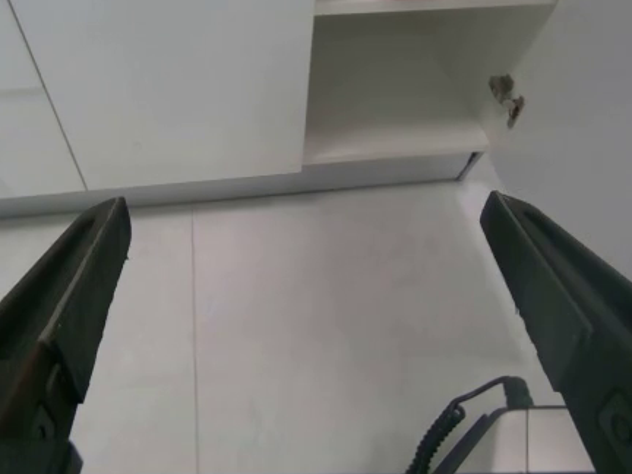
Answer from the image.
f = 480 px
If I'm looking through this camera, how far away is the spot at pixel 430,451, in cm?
~67.5 cm

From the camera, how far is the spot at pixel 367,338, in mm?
~812 mm

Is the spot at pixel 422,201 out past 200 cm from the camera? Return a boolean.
False

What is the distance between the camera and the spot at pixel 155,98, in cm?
~70.5 cm

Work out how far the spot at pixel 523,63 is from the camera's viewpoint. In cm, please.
~84.7 cm

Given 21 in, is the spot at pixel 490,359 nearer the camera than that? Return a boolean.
False

